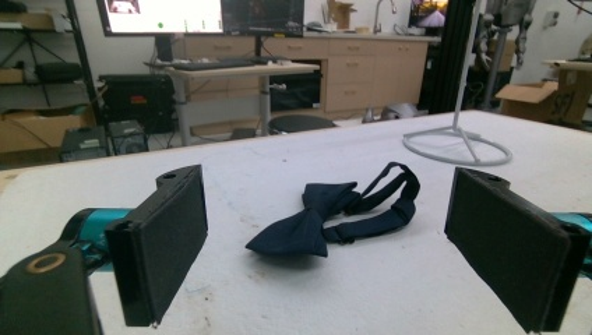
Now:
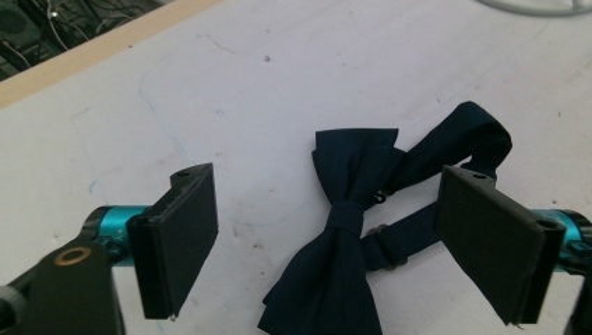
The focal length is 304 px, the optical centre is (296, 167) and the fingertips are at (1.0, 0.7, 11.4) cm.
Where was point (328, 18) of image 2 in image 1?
[327, 151]
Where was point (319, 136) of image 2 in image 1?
[307, 186]
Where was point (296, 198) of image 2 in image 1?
[287, 211]
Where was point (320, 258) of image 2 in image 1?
[296, 220]
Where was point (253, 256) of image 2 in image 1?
[250, 229]
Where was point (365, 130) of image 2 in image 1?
[336, 184]
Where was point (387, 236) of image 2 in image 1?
[342, 226]
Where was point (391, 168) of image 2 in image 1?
[350, 198]
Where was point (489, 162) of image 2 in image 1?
[411, 197]
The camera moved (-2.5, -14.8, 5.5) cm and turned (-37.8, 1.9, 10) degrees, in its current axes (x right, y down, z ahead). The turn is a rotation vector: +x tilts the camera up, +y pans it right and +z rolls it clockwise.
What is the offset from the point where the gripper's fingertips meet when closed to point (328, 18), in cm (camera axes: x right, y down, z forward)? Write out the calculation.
In image 1: (327, 151)
Lens distortion: small
Without the rotation = (327, 151) rotated by (37.8, -1.9, -10) degrees = (299, -101)
Disparity in y = -101 - 18 = -119 px
Pixels from centre = -101 - 167 = -268 px
Depth = (focal length * move down - pixels from centre * move ahead) / disparity = (304 * (-14.8) - (-268) * 5.5) / (-119) = (-4499.2 - (-1474)) / (-119) = -3025.2 / (-119) = 25.4 cm
Right of the camera = (x - centre x) * depth / focal length = (328 - 296) * 25.4 / 304 = 2.7 cm
Down from the camera = (y - centre y) * depth / focal length = (18 - 167) * 25.4 / 304 = -12.4 cm
From the fingertips = (right, down, depth) - fingertips = (2.7, -12.4, 25.4) - (1.0, 0.7, 11.4) = (1.7, -13.1, 14.0) cm
Is that point where the fingertips would close? no
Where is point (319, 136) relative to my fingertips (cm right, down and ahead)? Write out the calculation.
In image 1: (307, 186)
Lens distortion: small
Without the rotation = (307, 186) rotated by (37.8, -1.9, -10) degrees = (281, -40)
Disparity in y = -40 - 136 = -176 px
Pixels from centre = -40 - 167 = -207 px
Depth = (focal length * move down - pixels from centre * move ahead) / disparity = (304 * (-14.8) - (-207) * 5.5) / (-176) = (-4499.2 - (-1138.5)) / (-176) = -3360.7 / (-176) = 19.1 cm
Right of the camera = (x - centre x) * depth / focal length = (319 - 296) * 19.1 / 304 = 1.4 cm
Down from the camera = (y - centre y) * depth / focal length = (136 - 167) * 19.1 / 304 = -1.9 cm
From the fingertips = (right, down, depth) - fingertips = (1.4, -1.9, 19.1) - (1.0, 0.7, 11.4) = (0.4, -2.6, 7.7) cm
Is that point where the fingertips would close? no
